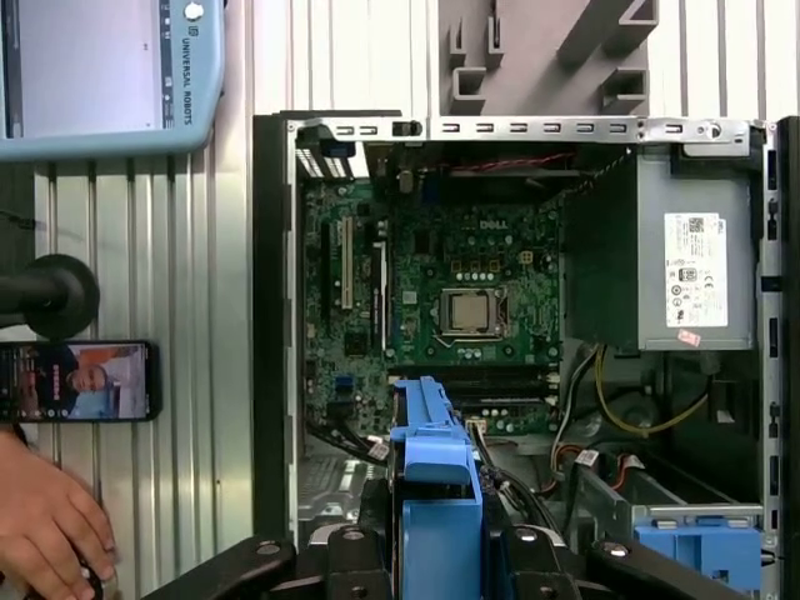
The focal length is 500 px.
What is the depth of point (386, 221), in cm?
41.0
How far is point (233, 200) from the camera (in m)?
0.488
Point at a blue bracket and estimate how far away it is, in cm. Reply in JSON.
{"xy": [700, 550], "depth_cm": 32.1}
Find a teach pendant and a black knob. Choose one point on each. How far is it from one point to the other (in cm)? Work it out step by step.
Teach pendant: pixel (113, 69), depth ≈ 45.9 cm
Black knob: pixel (44, 296), depth ≈ 45.0 cm
Offset in the image plane ≈ 22.1 cm
Depth offset = 45.9 - 45.0 = 0.9 cm
Straight-line distance = √(offset in the image plane² + depth offset²) = √(22.1² + 0.9²) = 22.1 cm
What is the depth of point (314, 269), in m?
0.472
